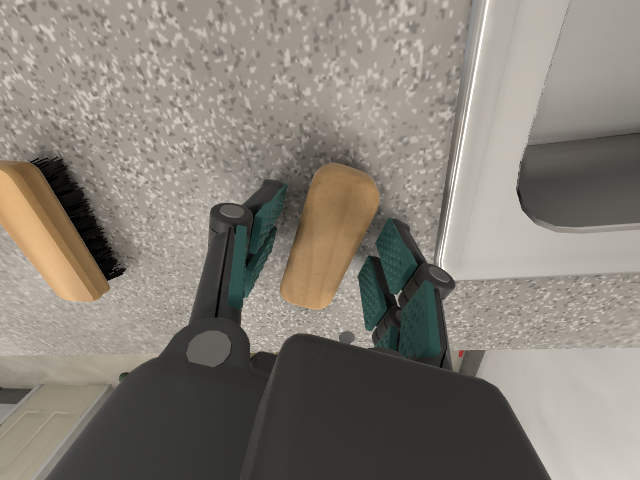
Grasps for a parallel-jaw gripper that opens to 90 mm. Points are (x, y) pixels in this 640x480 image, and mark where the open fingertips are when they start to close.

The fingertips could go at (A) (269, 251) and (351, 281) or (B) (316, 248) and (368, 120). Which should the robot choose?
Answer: A

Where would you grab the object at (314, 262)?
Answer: [[282, 217], [366, 243]]

